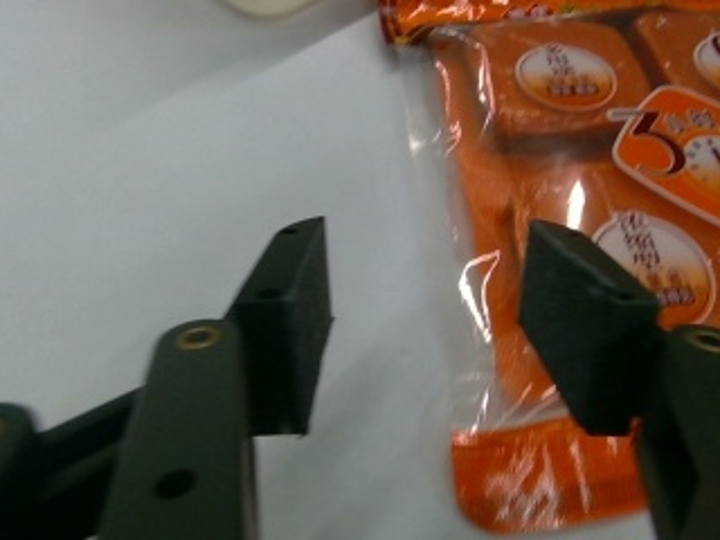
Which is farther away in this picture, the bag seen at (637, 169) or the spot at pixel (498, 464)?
That would be the bag seen at (637, 169).
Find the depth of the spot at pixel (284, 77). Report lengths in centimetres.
Its depth is about 20.4 cm.
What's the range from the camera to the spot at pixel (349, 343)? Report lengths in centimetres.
14.5 cm or so.
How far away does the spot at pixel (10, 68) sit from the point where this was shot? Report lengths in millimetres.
Close to 208 mm.
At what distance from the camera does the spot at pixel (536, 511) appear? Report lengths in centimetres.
About 11.4 cm from the camera.
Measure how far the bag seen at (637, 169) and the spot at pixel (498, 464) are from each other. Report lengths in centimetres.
I get 9.9 cm.
